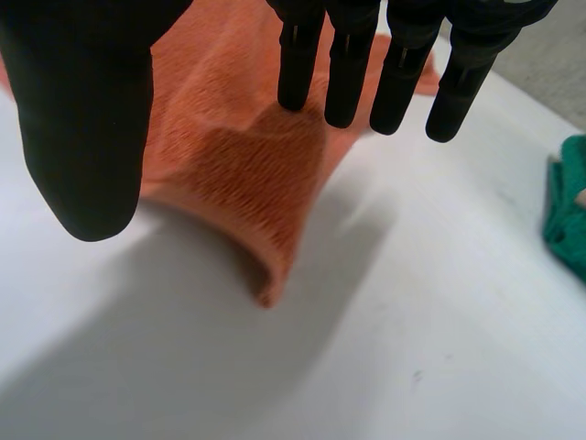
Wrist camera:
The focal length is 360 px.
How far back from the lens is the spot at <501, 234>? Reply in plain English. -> The depth is 26.1 cm.
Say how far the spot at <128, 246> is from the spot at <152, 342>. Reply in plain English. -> My estimate is 4.2 cm.
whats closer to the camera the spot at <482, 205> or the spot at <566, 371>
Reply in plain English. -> Pretty sure it's the spot at <566, 371>.
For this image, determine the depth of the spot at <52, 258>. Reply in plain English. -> About 13.4 cm.
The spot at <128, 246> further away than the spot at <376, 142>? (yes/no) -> No.
